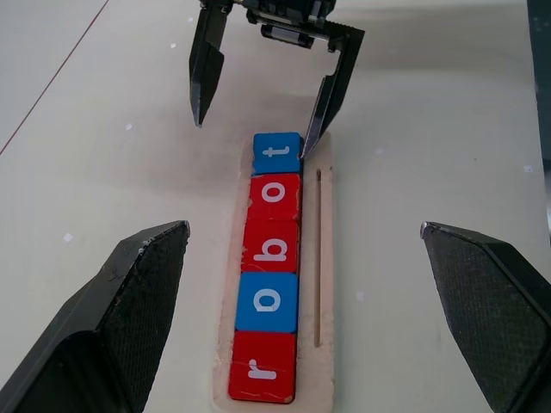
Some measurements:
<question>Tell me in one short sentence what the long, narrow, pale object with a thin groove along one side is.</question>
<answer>It is a wooden tray holding a row of letter tiles.</answer>
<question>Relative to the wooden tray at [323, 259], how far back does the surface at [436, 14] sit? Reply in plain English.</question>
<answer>Roughly 8.6 cm.</answer>
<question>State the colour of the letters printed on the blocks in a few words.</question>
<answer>They are white.</answer>
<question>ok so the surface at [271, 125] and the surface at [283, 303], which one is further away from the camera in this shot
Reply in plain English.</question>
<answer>The surface at [271, 125] is deeper.</answer>
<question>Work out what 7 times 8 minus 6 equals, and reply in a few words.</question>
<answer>It equals 50.</answer>
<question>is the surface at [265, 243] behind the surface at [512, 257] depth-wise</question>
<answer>Yep.</answer>
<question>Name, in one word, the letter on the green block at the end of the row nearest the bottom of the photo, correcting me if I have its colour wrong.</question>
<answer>Red</answer>
